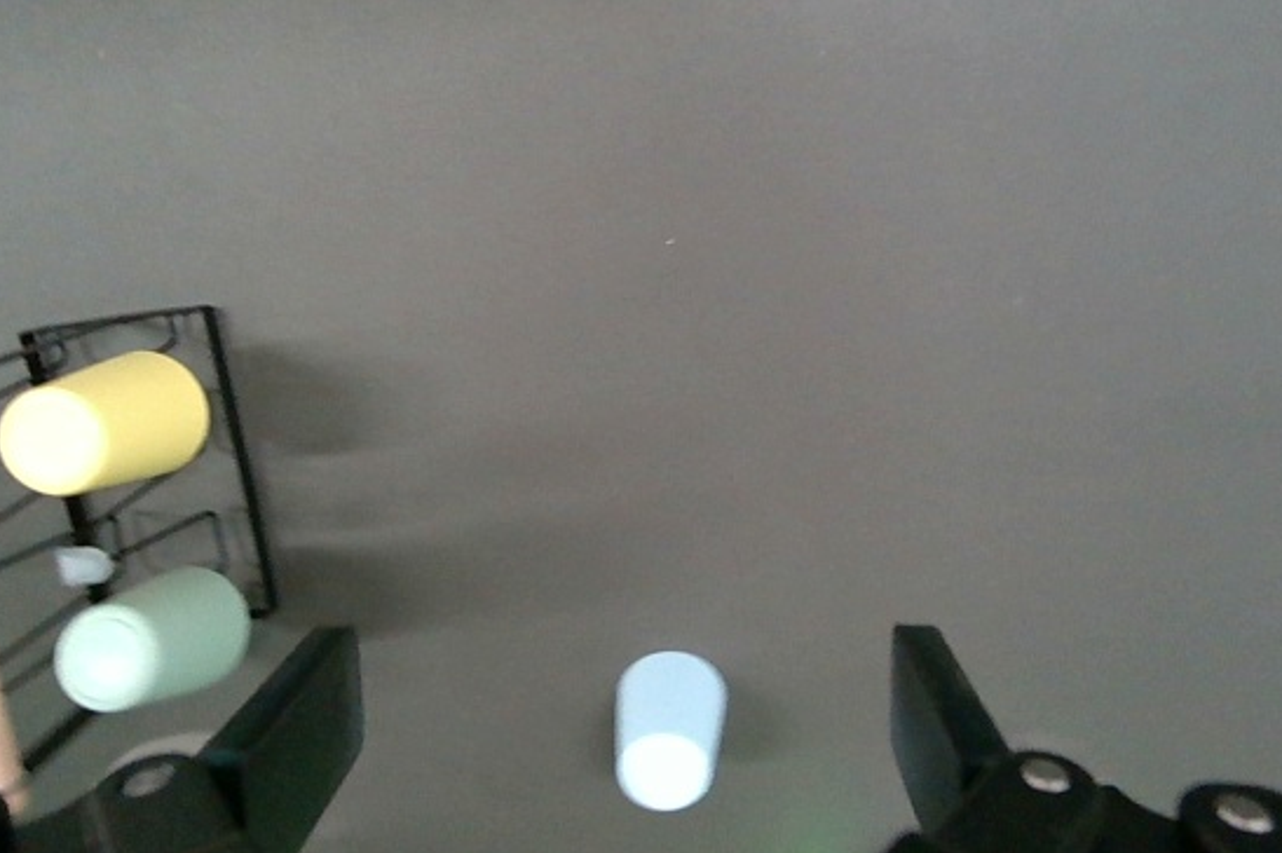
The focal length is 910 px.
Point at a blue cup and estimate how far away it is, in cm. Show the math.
Location: (671, 729)
Edge pixels: (671, 652), (671, 811)
Apparent size = 811 - 652 = 159 px
Physical size ~ 10.4 cm
Depth = focal length * physical size / apparent size = 910 * 10.4 / 159 = 59.5 cm
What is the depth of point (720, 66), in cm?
55.7
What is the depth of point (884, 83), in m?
0.56
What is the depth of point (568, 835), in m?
0.69
